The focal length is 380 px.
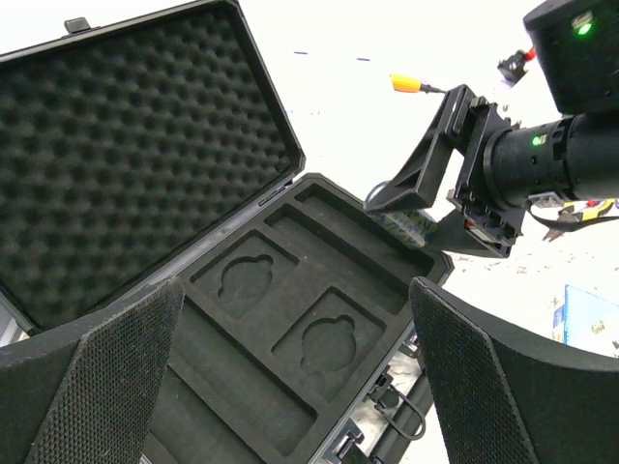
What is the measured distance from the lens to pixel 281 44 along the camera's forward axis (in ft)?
2.233

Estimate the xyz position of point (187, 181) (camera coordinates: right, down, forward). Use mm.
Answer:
(-130, -58, 392)

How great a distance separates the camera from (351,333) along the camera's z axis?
0.359m

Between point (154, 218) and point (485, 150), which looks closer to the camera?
point (485, 150)

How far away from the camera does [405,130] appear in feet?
2.118

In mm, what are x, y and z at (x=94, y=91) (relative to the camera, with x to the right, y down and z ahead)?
(-192, -128, 329)

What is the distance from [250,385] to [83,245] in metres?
0.191

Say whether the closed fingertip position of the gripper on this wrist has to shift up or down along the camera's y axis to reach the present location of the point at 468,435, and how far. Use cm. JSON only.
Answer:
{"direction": "down", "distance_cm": 3.3}

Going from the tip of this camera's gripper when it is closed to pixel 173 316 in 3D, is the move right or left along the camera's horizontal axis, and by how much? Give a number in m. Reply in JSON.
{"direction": "left", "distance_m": 0.045}

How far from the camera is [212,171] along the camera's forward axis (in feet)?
1.345

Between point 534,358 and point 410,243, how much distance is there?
11.92 inches

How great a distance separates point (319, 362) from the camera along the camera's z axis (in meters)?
0.340

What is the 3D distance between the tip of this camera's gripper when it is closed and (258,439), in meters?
0.191

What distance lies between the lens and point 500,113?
0.985ft

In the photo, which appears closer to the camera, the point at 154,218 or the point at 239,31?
the point at 154,218

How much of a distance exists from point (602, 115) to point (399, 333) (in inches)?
8.91

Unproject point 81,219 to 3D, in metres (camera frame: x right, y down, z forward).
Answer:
(-0.203, -0.015, 0.330)

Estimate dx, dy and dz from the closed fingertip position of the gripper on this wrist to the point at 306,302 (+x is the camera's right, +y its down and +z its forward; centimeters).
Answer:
(0.0, 4.3, 21.1)

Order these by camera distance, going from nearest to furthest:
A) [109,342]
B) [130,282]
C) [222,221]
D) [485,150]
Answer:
[109,342] < [485,150] < [130,282] < [222,221]

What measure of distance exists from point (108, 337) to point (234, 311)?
0.263 metres

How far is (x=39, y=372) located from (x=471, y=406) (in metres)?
0.097

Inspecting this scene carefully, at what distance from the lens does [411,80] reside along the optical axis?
0.722m

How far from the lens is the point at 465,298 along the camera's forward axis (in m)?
0.448

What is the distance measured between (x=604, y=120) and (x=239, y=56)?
0.351 meters

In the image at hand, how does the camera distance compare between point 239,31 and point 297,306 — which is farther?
point 239,31

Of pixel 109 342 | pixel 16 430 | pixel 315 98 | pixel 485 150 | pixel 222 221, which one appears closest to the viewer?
pixel 16 430

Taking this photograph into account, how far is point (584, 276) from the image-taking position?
1.610 ft
